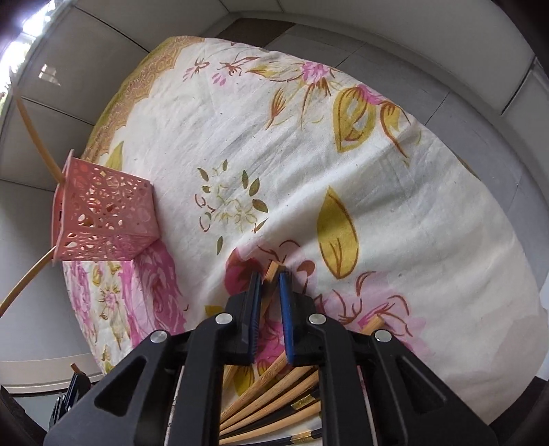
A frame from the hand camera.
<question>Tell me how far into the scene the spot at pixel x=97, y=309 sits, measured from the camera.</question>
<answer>Roughly 24cm</answer>
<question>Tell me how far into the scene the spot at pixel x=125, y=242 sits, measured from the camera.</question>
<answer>Roughly 16cm</answer>
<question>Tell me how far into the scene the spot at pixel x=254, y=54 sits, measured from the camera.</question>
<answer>Roughly 17cm</answer>
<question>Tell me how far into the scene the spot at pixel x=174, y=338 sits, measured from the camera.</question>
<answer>Roughly 7cm</answer>
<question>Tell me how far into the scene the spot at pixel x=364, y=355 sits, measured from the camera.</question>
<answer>Roughly 6cm</answer>
